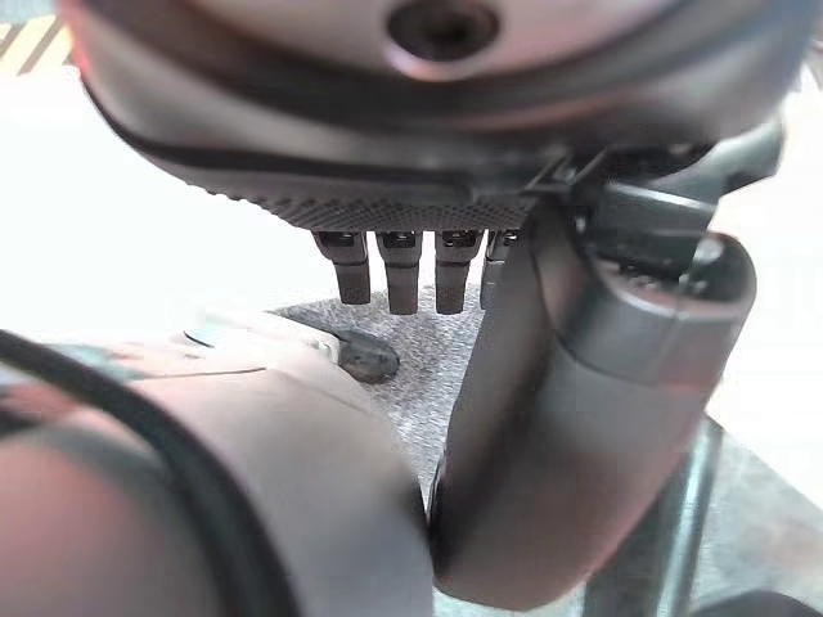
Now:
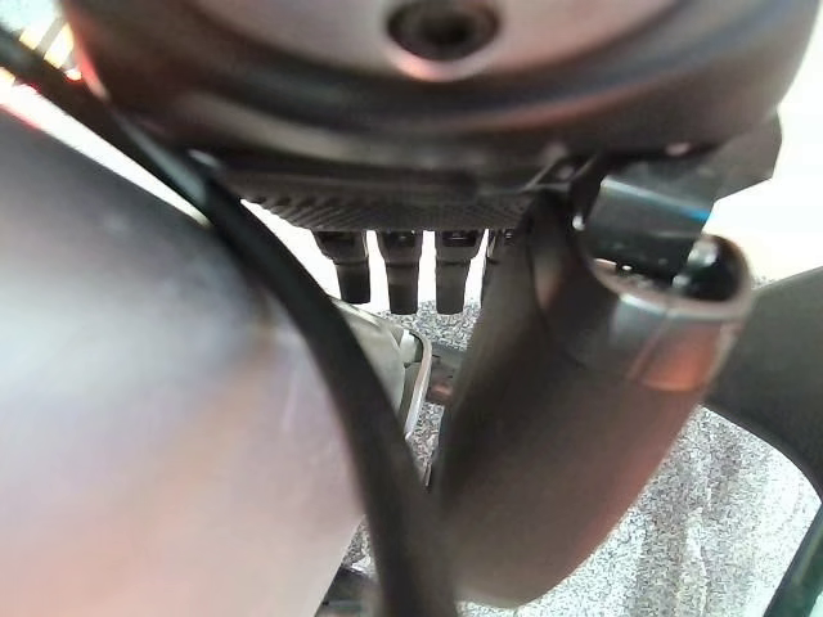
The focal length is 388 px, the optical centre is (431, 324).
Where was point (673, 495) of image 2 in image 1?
hidden
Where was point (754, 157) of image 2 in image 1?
on the gripper
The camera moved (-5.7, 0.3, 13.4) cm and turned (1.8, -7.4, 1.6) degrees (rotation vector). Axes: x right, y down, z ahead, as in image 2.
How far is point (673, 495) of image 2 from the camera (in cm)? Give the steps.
Match in image 1: hidden, so can't triangulate
Depth ≈ 51.5 cm
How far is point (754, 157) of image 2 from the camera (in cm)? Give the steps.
Match in image 1: it moves with the camera, so can't triangulate
Depth ≈ 5.6 cm
